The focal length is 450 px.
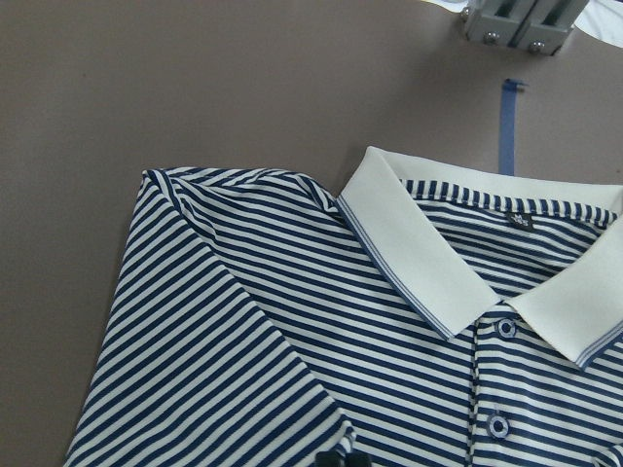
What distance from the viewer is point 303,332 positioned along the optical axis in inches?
9.32

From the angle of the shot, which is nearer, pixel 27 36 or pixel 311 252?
pixel 311 252

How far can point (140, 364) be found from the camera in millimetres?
216

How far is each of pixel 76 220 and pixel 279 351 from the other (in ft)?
0.466

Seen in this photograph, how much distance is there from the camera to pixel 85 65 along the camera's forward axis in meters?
0.298

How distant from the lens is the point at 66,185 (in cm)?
26.3

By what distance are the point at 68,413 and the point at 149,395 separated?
4.2 centimetres

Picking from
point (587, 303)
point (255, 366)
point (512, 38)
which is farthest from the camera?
point (512, 38)

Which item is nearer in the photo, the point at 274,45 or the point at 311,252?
the point at 311,252

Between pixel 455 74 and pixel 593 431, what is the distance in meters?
0.233

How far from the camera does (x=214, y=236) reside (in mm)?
251

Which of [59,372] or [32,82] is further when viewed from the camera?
[32,82]

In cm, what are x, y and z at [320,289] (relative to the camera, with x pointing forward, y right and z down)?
(24.6, 0.5, 2.9)

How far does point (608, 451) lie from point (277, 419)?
0.164 metres

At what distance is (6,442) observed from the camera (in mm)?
208

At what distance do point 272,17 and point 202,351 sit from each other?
0.792 feet

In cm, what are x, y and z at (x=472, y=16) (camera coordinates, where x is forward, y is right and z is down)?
(31.0, 11.0, -15.1)

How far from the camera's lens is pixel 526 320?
0.778ft

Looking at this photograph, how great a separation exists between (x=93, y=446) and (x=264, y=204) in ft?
0.479

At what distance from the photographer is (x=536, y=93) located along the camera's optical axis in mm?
314

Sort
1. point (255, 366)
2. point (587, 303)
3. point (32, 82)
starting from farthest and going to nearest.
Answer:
point (32, 82), point (587, 303), point (255, 366)

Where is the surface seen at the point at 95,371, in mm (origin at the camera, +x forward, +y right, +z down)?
(220, -105, 66)

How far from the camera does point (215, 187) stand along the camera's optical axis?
0.866ft
